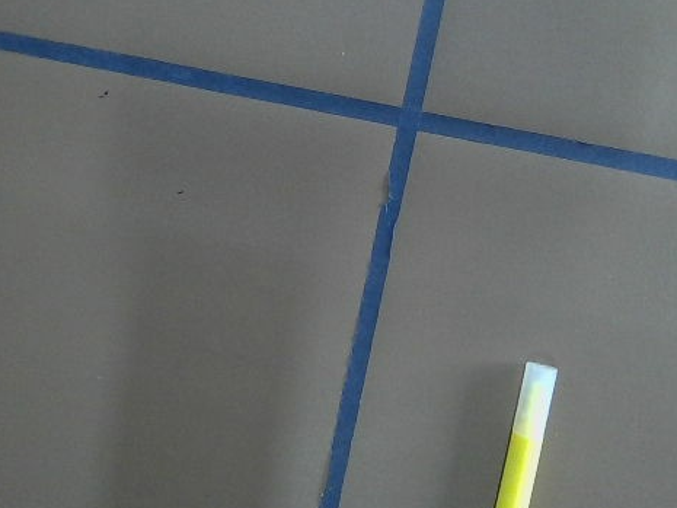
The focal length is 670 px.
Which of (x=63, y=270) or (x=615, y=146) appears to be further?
(x=63, y=270)

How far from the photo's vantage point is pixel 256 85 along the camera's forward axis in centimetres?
34.9

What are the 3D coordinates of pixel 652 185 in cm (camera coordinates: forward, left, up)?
(33.8, -15.9, 3.5)

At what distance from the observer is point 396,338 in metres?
0.350

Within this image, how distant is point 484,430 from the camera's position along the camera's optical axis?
0.349 meters

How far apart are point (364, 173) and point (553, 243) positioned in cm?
10.3

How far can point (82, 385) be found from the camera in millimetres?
362

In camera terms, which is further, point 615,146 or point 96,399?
point 96,399

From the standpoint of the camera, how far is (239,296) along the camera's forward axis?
1.163ft

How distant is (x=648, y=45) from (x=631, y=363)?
0.527 feet

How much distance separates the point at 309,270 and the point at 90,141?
0.440 feet

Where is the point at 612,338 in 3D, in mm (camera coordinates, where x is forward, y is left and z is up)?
(342, -139, -43)

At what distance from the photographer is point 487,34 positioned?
1.118 ft

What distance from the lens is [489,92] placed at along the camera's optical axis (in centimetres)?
34.2

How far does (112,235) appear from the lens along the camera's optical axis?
358 mm

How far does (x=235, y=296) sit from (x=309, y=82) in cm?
11.8

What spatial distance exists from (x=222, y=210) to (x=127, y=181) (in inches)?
2.08

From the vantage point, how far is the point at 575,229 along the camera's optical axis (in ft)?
1.121

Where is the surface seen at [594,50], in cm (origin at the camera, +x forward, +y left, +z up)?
(33.8, -12.9, 10.3)

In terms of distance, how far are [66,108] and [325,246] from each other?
156 millimetres
